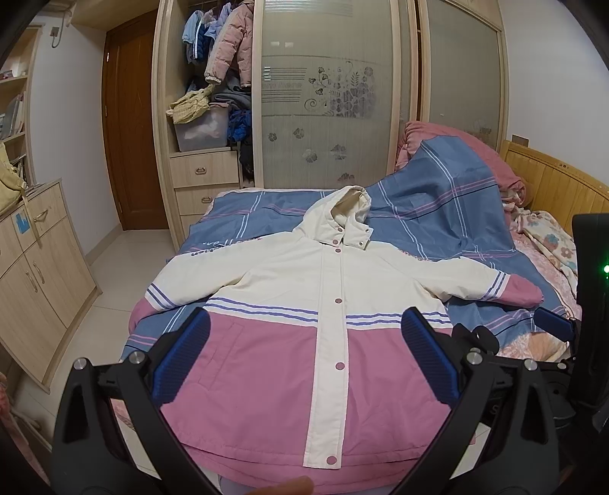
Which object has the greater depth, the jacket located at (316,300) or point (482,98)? Point (482,98).
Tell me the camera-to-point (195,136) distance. 120.5 cm.
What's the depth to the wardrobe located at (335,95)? 110.4 cm.
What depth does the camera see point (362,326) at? 43.7 cm.
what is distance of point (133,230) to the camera 190.4 cm.
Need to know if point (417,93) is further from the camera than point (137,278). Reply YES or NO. NO.
